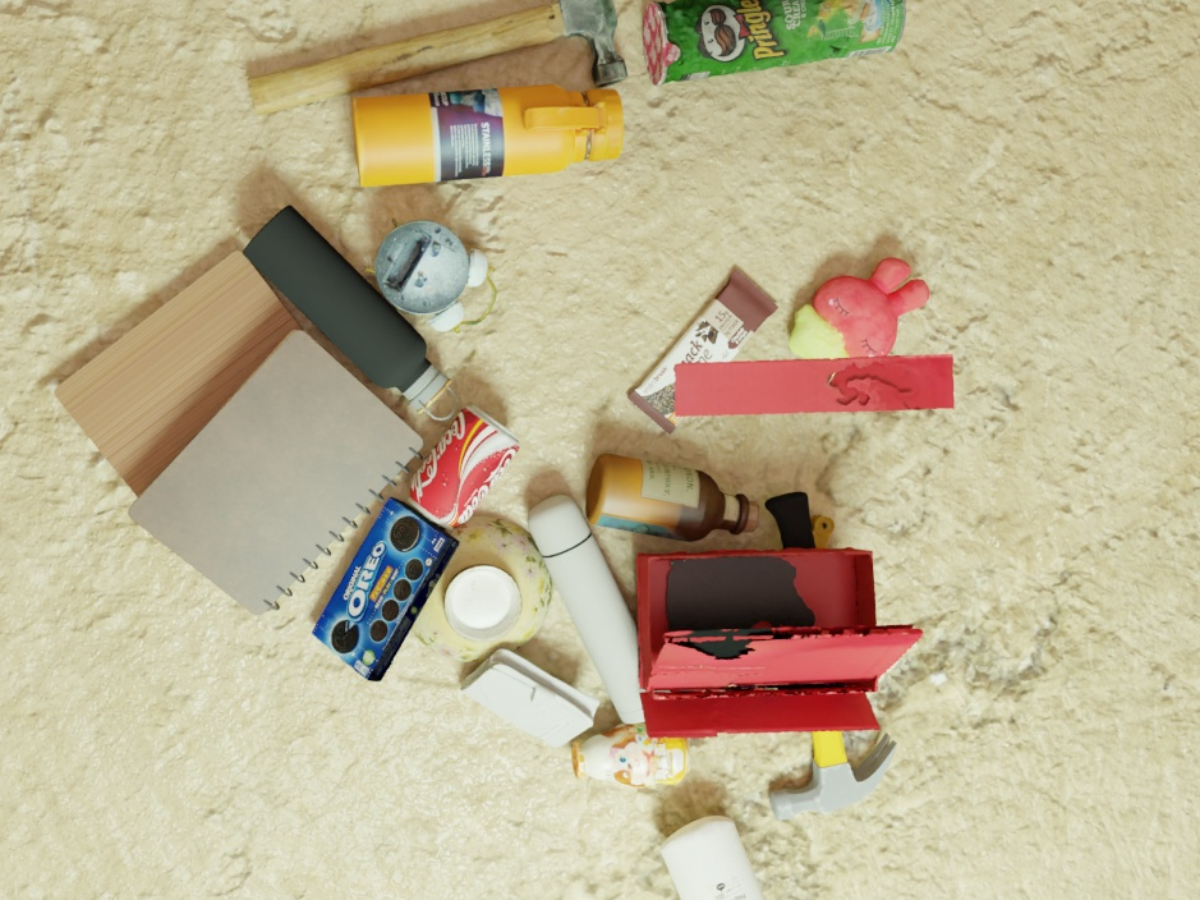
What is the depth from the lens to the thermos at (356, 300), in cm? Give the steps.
Opposite edges: (261, 227), (436, 396)
Physical span parallel to the image plane ≈ 21.7 cm
Span in the image = sqrt((436 - 261)^2 + (396 - 227)^2) = 243 px
Focal length ≈ 1170 px
Depth = focal length * physical span / span in the image = 1170 * 21.7 / 243 = 104.5 cm
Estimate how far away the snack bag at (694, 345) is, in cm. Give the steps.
Opposite edges: (758, 284), (646, 414)
Physical span parallel to the image plane ≈ 16.0 cm
Span in the image = sqrt((758 - 646)^2 + (414 - 284)^2) = 172 px
Depth = focal length * physical span / span in the image = 1170 * 16.0 / 172 = 108.8 cm
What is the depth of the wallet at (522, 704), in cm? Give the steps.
Opposite edges: (477, 668), (587, 730)
Physical span parallel to the image plane ≈ 11.9 cm
Span in the image = sqrt((587 - 477)^2 + (730 - 668)^2) = 126 px
Depth = focal length * physical span / span in the image = 1170 * 11.9 / 126 = 110.5 cm
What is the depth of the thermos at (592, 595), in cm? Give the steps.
Opposite edges: (540, 503), (644, 721)
Physical span parallel to the image plane ≈ 22.7 cm
Span in the image = sqrt((644 - 540)^2 + (721 - 503)^2) = 242 px
Depth = focal length * physical span / span in the image = 1170 * 22.7 / 242 = 109.7 cm
